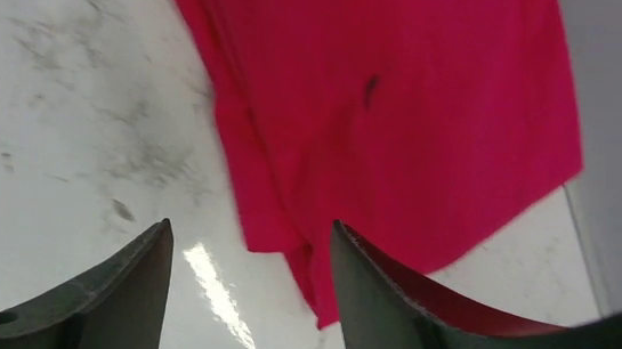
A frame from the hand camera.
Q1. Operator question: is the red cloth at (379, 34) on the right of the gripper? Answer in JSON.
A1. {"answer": true}

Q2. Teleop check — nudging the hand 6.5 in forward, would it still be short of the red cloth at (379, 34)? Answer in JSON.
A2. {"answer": false}

